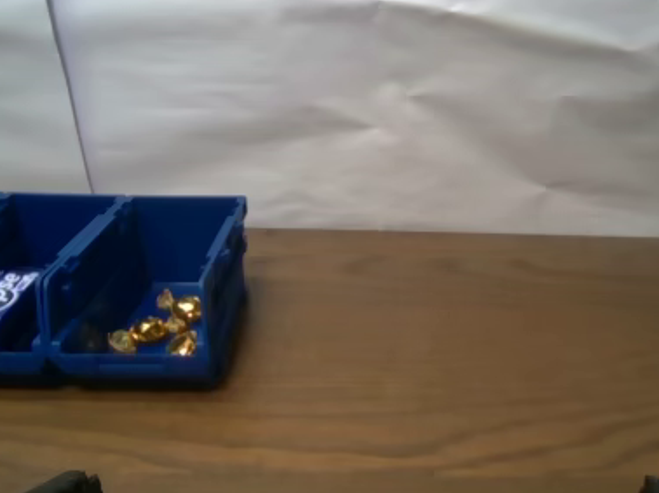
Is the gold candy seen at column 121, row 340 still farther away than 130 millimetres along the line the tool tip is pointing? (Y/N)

Y

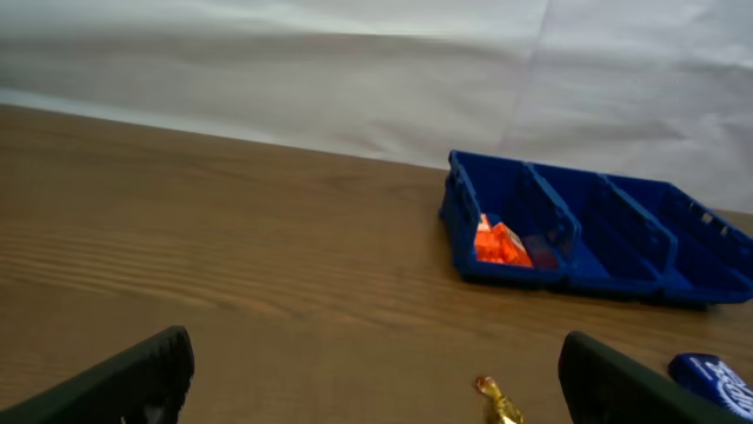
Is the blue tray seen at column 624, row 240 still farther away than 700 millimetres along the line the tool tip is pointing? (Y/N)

N

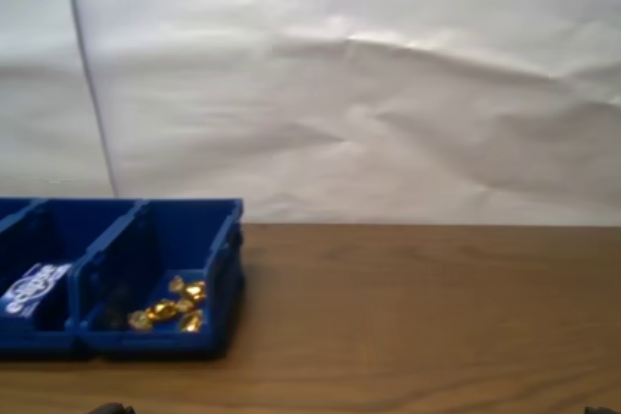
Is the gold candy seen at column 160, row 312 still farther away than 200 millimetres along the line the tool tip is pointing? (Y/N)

Y

